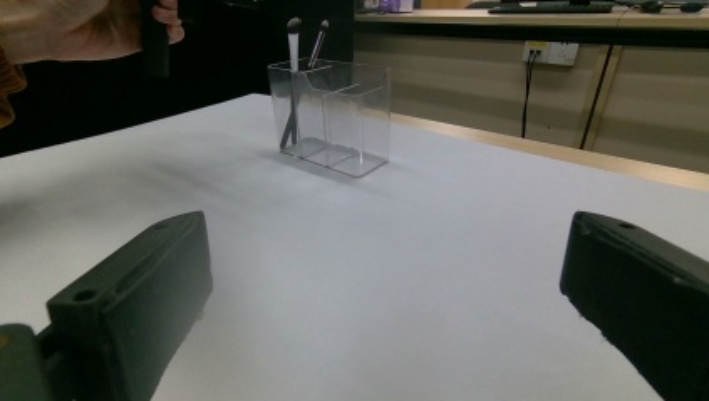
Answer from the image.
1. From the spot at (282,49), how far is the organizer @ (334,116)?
90.5 cm
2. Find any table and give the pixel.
(384,307)
